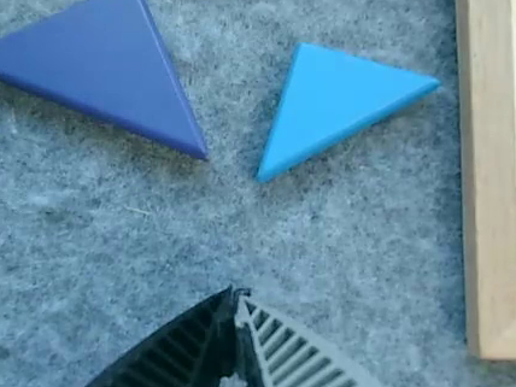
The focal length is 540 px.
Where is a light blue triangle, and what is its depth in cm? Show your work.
Pixel: (336, 99)
Edges: (302, 43), (350, 133)
Size in the image = sqrt((350 - 302)**2 + (133 - 43)**2) = 102 px
Real size ~ 2.4 cm
Distance = focal length * real size / size in the image = 540 * 2.4 / 102 = 12.7 cm
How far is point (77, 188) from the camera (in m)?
0.138
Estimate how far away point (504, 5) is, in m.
0.125
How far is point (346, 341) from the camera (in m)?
0.130
